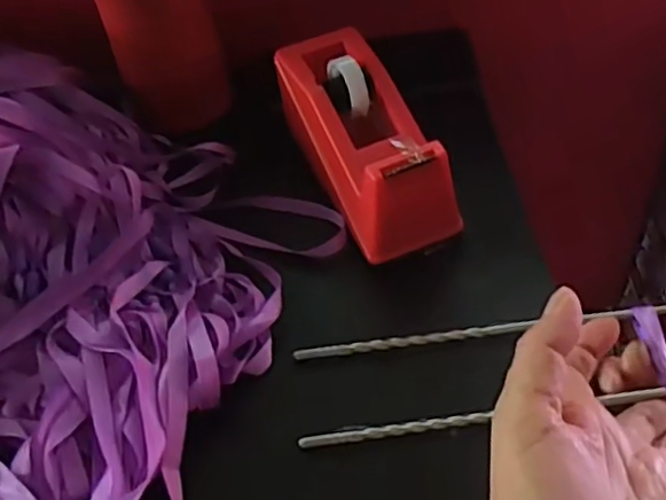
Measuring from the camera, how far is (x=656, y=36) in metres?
0.559

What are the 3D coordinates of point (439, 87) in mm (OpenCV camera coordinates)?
(79, -121, 507)

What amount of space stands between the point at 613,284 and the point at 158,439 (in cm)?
53.4

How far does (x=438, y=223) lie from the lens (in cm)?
38.3

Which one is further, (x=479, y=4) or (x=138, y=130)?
(x=479, y=4)

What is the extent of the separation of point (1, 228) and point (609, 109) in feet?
1.597

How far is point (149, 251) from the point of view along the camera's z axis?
405 mm

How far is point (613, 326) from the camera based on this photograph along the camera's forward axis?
318 mm

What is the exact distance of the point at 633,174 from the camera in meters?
0.649

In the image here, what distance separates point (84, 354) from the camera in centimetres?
34.8

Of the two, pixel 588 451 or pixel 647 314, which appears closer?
pixel 588 451

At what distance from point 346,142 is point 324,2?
264mm

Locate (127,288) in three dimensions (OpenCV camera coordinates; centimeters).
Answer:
(-11.2, 2.1, 38.0)

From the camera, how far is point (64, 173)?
40.5 centimetres

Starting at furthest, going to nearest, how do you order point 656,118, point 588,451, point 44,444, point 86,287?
point 656,118, point 86,287, point 44,444, point 588,451

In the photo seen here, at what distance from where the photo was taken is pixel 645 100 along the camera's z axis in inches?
23.99

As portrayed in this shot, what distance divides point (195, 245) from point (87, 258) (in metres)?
0.063

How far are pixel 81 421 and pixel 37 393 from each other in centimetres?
4.5

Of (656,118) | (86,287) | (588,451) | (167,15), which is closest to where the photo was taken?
(588,451)

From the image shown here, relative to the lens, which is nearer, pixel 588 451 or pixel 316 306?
pixel 588 451

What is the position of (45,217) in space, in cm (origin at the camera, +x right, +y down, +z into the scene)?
(-17.2, -2.0, 41.7)

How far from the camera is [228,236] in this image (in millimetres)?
430

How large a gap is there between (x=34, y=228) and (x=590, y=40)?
0.444 metres
